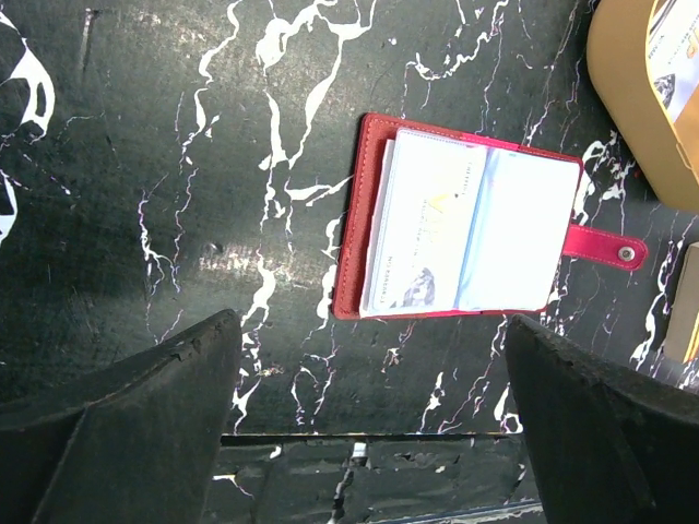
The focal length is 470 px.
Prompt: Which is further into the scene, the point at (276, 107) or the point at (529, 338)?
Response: The point at (276, 107).

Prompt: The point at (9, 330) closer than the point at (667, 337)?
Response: Yes.

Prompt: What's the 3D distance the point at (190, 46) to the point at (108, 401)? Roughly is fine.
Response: 15 cm.

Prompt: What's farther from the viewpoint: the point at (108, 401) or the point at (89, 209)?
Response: The point at (89, 209).

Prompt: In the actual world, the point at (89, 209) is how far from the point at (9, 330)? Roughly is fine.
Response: 6 cm.

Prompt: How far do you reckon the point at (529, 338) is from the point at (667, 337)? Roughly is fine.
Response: 37 cm.

